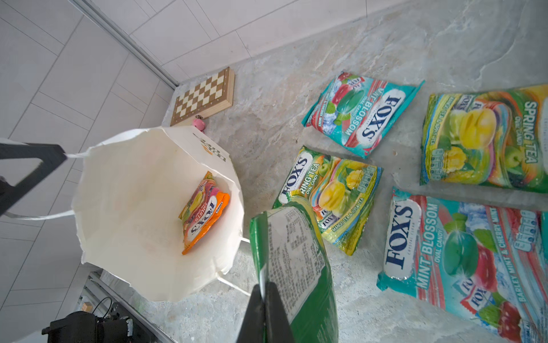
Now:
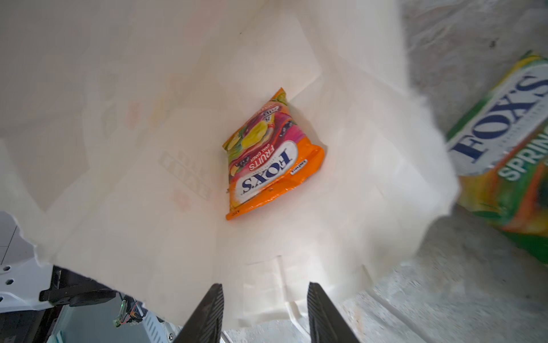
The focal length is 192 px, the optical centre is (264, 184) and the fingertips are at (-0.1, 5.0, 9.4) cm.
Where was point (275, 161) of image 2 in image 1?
[208, 210]
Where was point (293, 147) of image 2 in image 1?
[214, 198]
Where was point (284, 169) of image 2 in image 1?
[212, 211]
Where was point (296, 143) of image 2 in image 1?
[215, 196]
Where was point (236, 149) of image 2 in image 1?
[186, 214]
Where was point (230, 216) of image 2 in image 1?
[185, 251]
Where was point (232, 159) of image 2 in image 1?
[185, 220]
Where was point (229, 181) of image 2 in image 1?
[184, 234]
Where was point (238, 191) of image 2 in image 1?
[189, 235]
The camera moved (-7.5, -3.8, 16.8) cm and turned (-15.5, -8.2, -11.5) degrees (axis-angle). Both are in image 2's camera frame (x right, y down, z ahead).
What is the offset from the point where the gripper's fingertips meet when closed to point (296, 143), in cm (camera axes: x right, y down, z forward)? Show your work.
In image 1: (215, 196)
Lens distortion: small
Without the rotation = (215, 196) rotated by (15.5, 8.2, 11.5) degrees = (246, 137)
Parallax in x = 246 - 296 = -50 px
Pixels from centre = 246 - 264 = -18 px
Depth = (focal length * move right - pixels from centre * move ahead) / parallax = (192 * (-7.5) - (-18) * 16.8) / (-50) = (-1440 - (-302.4)) / (-50) = -1137.6 / (-50) = 22.8 cm
Right of the camera ~ 3.8 cm
Down from the camera ~ -4.5 cm
Offset = (right, down, depth) - fingertips = (3.8, -4.5, 22.8) - (-0.1, 5.0, 9.4) = (3.9, -9.5, 13.4) cm
Between the fingers? no
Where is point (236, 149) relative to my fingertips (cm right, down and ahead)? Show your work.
In image 1: (186, 214)
Lens distortion: small, but non-square pixels can throw off triangulation
Depth by eye ~ 27.8 cm
Right of the camera ~ -4.1 cm
Down from the camera ~ -4.7 cm
Offset = (right, down, depth) - fingertips = (-4.1, -4.7, 27.8) - (-0.1, 5.0, 9.4) = (-4.0, -9.7, 18.4) cm
Between the fingers? no
